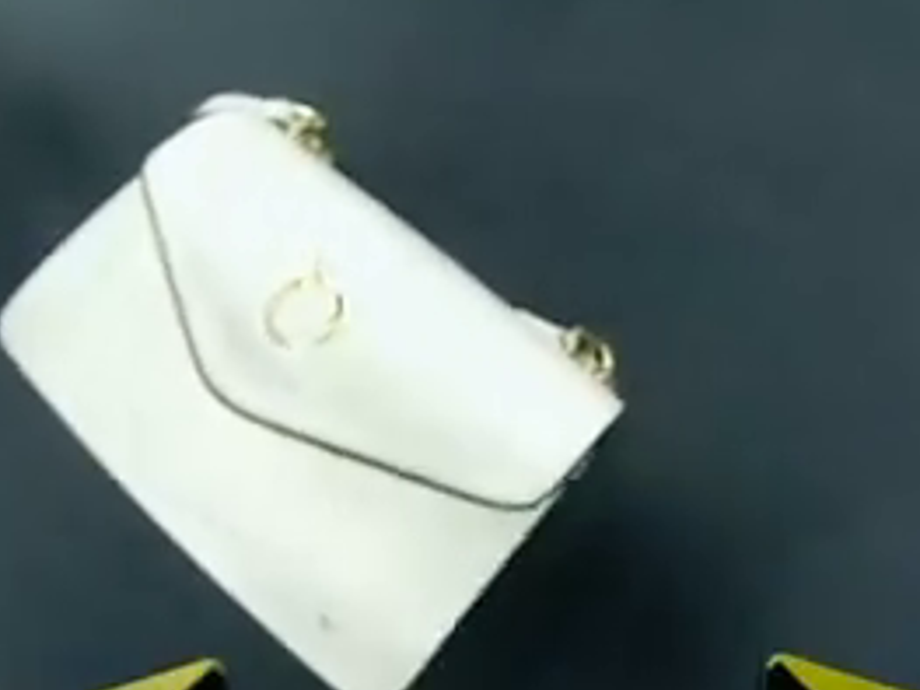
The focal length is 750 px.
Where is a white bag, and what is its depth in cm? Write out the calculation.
Pixel: (313, 390)
Endpoints: (172, 540), (417, 234)
Size in the image = sqrt((417 - 172)^2 + (540 - 234)^2) = 392 px
Actual size: about 13.0 cm
Depth = focal length * actual size / size in the image = 750 * 13.0 / 392 = 24.9 cm
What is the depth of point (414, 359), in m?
0.232
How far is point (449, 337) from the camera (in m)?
0.235
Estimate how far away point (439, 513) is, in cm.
22.2
